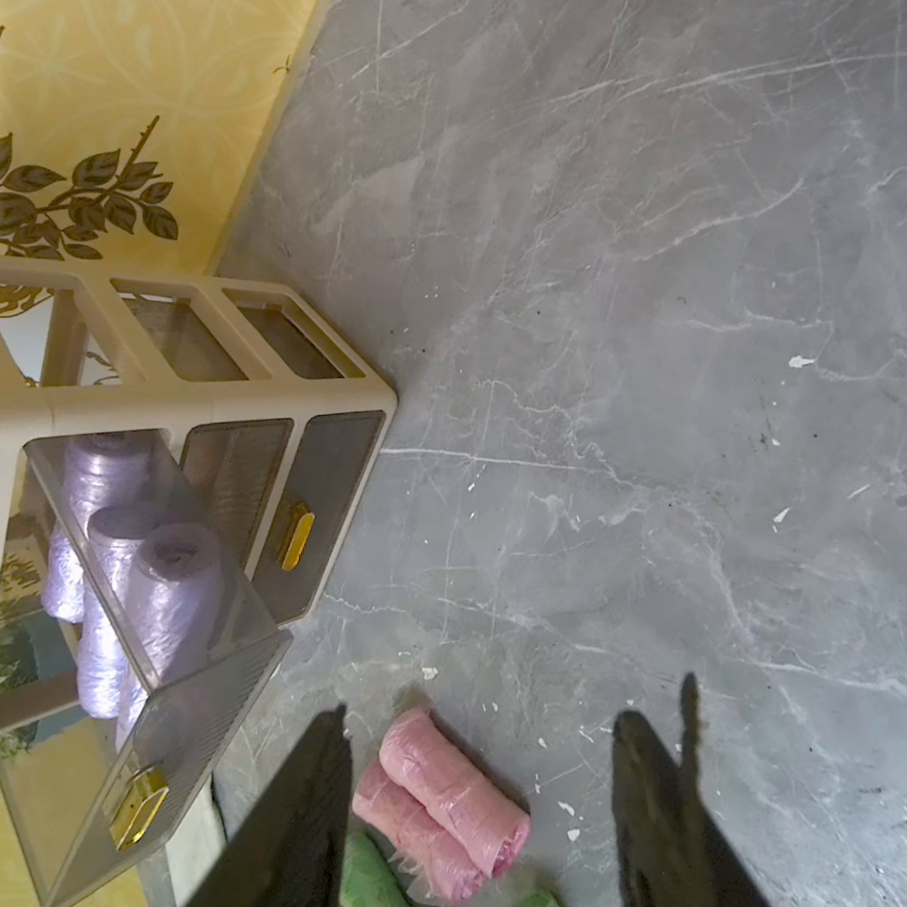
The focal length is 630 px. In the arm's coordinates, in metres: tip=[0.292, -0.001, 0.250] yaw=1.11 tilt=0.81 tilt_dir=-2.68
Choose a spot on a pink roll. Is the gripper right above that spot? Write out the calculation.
Pink roll: pixel (460, 798)
Going straight down, the gripper lands at: (822, 506)
Gap right in the picture ≈ -0.191 m
Gap up in the picture ≈ -0.190 m
Picture right, in the arm's axes = (cos(yaw), sin(yaw)) = (cos(1.11), sin(1.11)) = (0.445, 0.896)
Picture up, in the arm's axes = (-sin(yaw), cos(yaw)) = (-0.896, 0.445)
Move = gap right · picture right + gap up · picture up = -0.191 · (0.445, 0.896) + (-0.190) · (-0.896, 0.445) = (0.085, -0.256) m
Goal = tip + move = (0.292, -0.001) + (0.085, -0.256) = (0.377, -0.257) m
Length of the move = √(0.085² + (-0.256)²) = 0.270 m
Lined up (within 0.02 m)? 0.270 ≥ 0.02, so no
